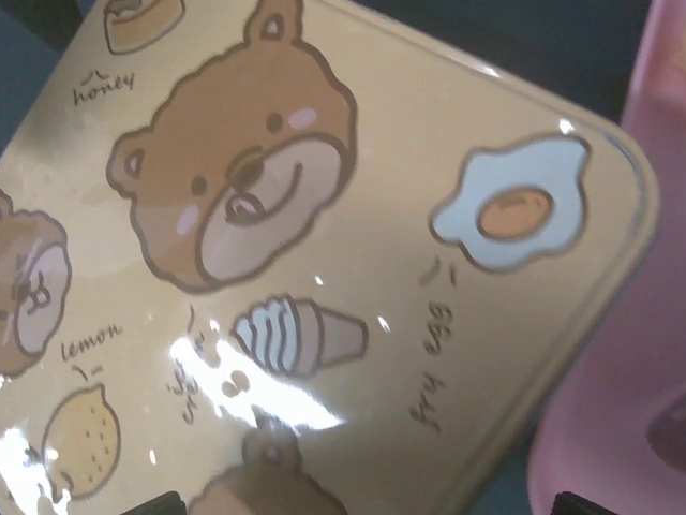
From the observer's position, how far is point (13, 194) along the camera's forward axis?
16.5 centimetres

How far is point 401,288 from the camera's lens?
0.112 meters

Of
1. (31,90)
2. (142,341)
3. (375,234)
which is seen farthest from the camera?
(31,90)

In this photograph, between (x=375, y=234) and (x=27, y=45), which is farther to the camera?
(x=27, y=45)

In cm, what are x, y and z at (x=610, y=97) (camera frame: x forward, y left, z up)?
(15.7, -9.4, 5.6)

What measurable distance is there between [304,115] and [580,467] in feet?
0.435

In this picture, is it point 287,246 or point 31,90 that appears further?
point 31,90

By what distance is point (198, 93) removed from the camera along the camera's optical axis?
142 millimetres

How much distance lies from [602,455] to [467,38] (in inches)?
6.15

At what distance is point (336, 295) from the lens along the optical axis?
0.118 m

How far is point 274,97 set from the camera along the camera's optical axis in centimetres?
13.2

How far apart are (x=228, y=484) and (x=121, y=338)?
54 mm

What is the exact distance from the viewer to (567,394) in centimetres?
13.9

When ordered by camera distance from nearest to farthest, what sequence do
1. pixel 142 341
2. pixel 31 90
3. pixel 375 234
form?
1. pixel 375 234
2. pixel 142 341
3. pixel 31 90

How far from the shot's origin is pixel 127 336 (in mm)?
141

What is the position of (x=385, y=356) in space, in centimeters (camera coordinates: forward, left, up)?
(11.1, -1.1, -2.4)

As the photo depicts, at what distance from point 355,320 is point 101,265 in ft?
0.286

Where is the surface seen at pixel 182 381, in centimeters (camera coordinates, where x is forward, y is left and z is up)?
(13.0, 4.4, -3.4)

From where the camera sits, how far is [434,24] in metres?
0.186

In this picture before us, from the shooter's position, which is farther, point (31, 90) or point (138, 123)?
point (31, 90)

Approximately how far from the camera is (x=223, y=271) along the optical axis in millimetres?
129

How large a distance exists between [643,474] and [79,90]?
8.54 inches

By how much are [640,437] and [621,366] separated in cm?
2.1
